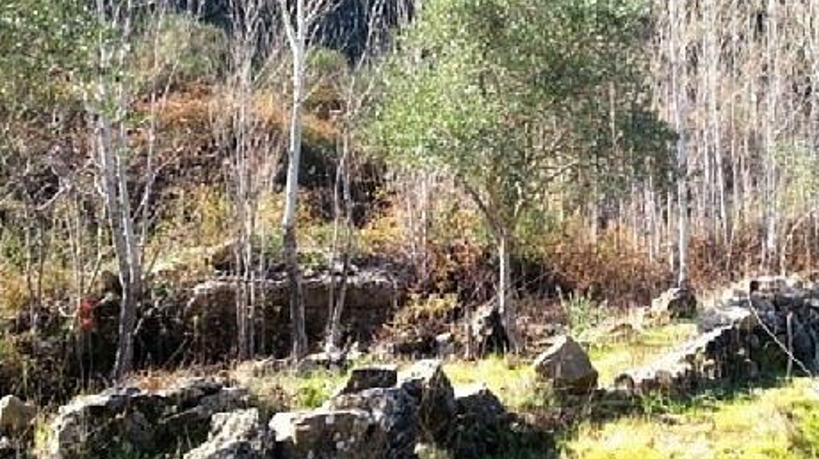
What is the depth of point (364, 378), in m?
6.902
